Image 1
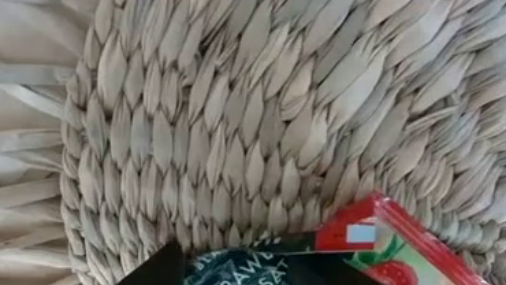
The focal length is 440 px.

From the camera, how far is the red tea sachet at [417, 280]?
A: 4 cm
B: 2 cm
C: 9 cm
C
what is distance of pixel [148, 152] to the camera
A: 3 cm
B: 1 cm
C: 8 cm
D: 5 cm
C
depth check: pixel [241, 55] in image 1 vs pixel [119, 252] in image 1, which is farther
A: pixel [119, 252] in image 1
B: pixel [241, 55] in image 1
A
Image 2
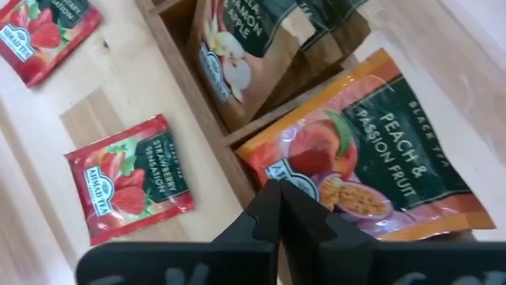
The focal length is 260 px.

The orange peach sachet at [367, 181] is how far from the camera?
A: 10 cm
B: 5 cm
A
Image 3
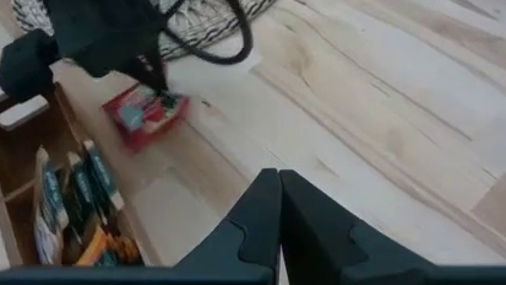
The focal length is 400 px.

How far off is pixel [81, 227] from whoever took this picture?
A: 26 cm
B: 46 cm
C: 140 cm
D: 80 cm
A
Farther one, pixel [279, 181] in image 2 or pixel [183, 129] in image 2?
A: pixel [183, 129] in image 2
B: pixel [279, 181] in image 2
A
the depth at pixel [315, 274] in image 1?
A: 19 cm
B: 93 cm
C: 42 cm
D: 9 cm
D
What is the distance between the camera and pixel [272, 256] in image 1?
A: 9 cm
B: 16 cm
A
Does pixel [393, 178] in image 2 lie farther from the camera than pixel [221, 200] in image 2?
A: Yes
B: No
B
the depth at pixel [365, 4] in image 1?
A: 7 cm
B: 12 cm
A
